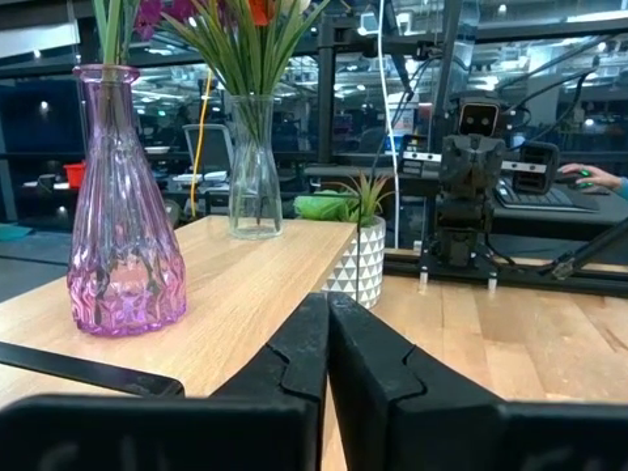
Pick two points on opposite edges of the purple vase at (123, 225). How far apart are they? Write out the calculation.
Actual size: about 14.7 cm
Edges: (117, 65), (128, 335)
Size in the image = sqrt((128 - 117)^2 + (335 - 65)^2) = 270 px
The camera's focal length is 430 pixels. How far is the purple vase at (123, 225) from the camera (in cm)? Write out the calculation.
Depth = focal length * actual size / size in the image = 430 * 14.7 / 270 = 23.4 cm
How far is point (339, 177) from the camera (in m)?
1.114
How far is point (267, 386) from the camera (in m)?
0.061
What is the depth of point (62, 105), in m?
3.628
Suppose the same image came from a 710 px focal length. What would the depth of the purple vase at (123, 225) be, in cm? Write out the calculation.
Depth = focal length * actual size / size in the image = 710 * 14.7 / 270 = 38.7 cm
